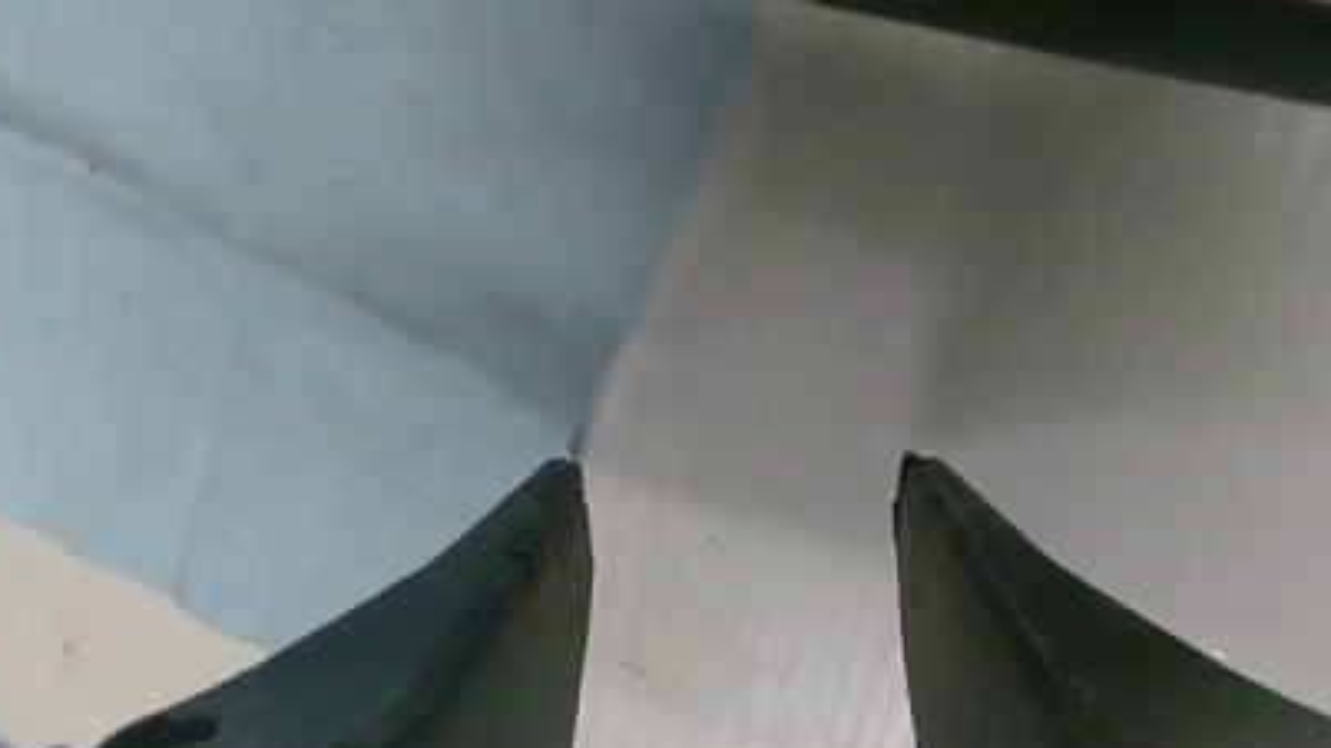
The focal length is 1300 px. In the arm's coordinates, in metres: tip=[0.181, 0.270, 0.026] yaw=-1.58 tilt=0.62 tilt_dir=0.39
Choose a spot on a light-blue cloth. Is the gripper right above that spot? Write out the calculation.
Light-blue cloth: at (269, 183)
Going straight down, the gripper lands at: (776, 438)
Gap right in the picture ~ -0.068 m
Gap up in the picture ~ 0.029 m
Picture right, in the arm's axes = (cos(yaw), sin(yaw)) = (cos(-1.58), sin(-1.58)) = (-0.009, -1.000)
Picture up, in the arm's axes = (-sin(yaw), cos(yaw)) = (1.000, -0.009)
Move = gap right * picture right + gap up * picture up = -0.068 * (-0.009, -1.000) + 0.029 * (1.000, -0.009) = (0.030, 0.068) m
Target = tip + move = (0.181, 0.270) + (0.030, 0.068) = (0.211, 0.338) m
Length of the move = sqrt(0.030**2 + 0.068**2) = 0.074 m
Lined up (within 0.02 m)? 0.074 >= 0.02, so no
